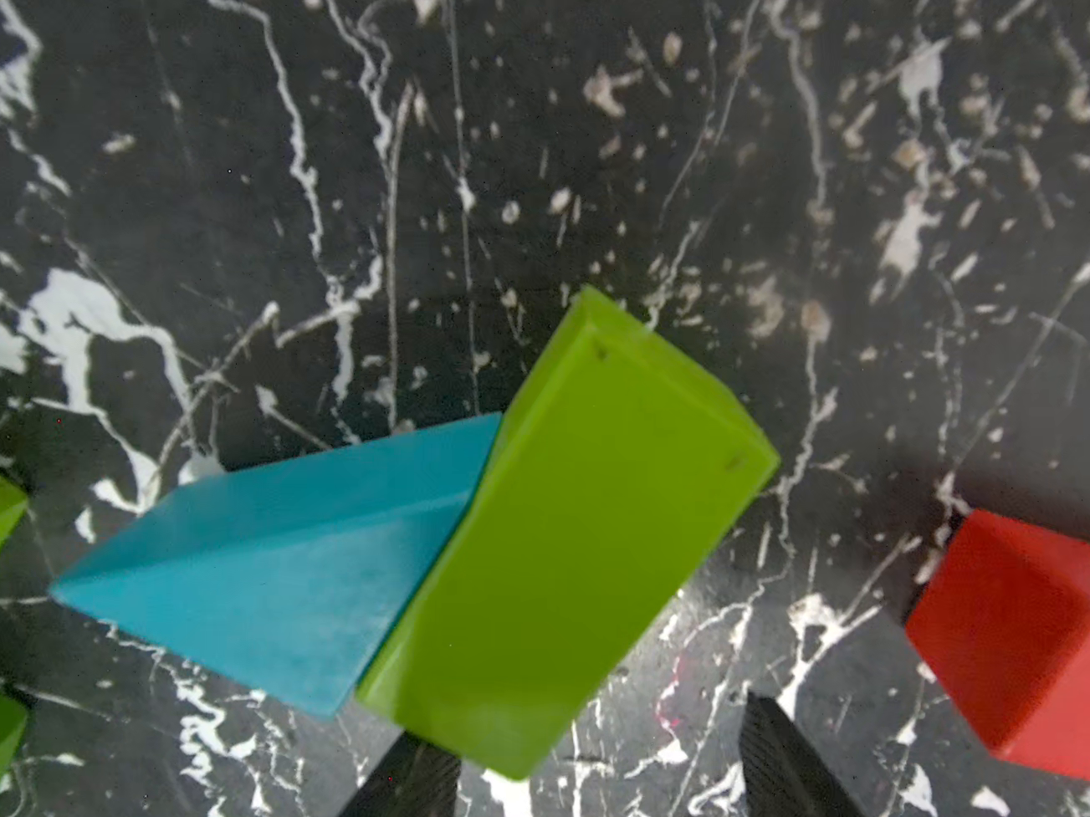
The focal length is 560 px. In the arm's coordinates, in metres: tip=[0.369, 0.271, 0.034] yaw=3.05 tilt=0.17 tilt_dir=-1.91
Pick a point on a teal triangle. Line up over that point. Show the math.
Teal triangle: pixel (277, 561)
Going straight down, the gripper lands at: (609, 642)
Error right in the image ~ -0.043 m
Error up in the image ~ 0.039 m
Image right, in the arm's axes = (cos(yaw), sin(yaw)) = (cos(3.05), sin(3.05)) = (-0.996, 0.091)
Image up, in the arm's axes = (-sin(yaw), cos(yaw)) = (-0.091, -0.996)
Move = error right * image right + error up * image up = -0.043 * (-0.996, 0.091) + 0.039 * (-0.091, -0.996) = (0.039, -0.043) m
Goal = tip + move = (0.369, 0.271) + (0.039, -0.043) = (0.408, 0.228) m
Distance to move = sqrt(0.039**2 + (-0.043)**2) = 0.058 m
Lined up before the move (within 0.02 m)? 0.058 >= 0.02, so no
